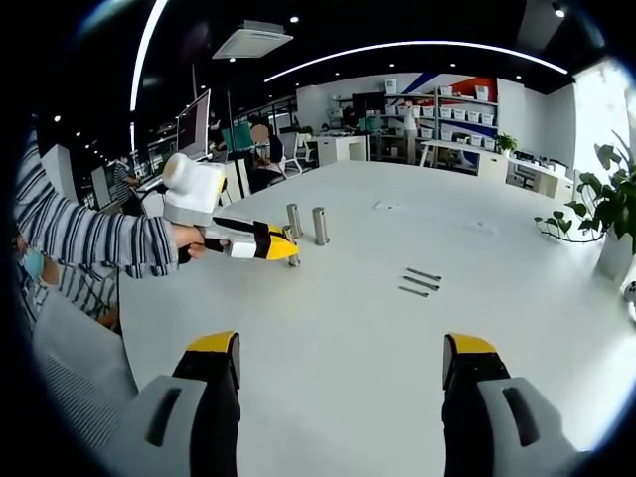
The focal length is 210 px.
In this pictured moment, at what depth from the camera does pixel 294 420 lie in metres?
0.129

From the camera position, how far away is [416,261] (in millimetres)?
304

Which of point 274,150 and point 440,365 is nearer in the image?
point 440,365

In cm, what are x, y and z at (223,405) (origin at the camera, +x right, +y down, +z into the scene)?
(-4.2, 6.3, 5.5)

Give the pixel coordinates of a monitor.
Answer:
(195, 123)

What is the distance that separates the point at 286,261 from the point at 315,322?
5.27 inches

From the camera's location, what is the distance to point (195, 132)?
0.577m

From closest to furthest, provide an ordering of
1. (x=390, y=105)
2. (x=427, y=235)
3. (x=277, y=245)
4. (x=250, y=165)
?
(x=277, y=245) → (x=427, y=235) → (x=250, y=165) → (x=390, y=105)

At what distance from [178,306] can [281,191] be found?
0.520 m

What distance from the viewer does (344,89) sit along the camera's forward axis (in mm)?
4787

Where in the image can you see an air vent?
[250, 42]

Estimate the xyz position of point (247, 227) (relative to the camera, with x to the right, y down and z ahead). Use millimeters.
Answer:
(-114, -23, 270)

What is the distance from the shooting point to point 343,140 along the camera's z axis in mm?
3401

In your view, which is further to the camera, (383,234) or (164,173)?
(383,234)

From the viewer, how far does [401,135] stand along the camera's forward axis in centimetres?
466.9

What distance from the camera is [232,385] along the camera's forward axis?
71 mm

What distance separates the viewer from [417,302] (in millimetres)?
235

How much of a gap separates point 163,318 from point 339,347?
0.855 feet

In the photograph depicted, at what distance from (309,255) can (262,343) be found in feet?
0.560
